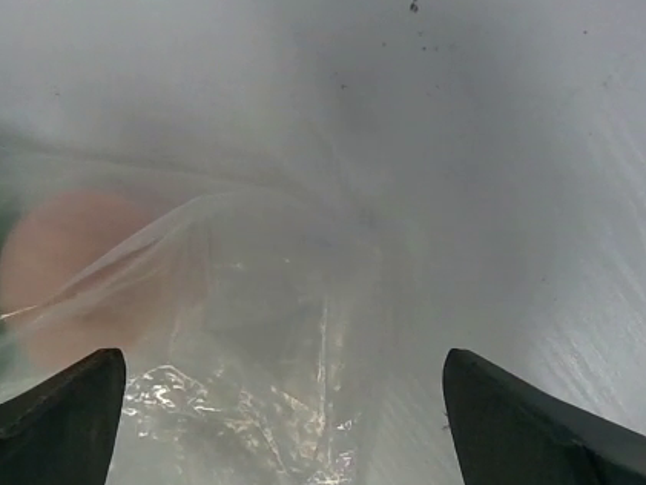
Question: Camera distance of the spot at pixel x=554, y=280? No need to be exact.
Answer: 172 millimeters

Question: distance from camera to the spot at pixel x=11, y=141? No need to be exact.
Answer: 197 millimeters

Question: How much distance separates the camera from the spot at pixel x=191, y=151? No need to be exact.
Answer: 187 millimeters

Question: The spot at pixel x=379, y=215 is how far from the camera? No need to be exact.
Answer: 179 millimeters

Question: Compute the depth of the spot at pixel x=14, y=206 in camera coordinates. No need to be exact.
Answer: 193 millimeters

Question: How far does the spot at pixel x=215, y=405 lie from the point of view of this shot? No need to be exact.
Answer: 193 millimeters

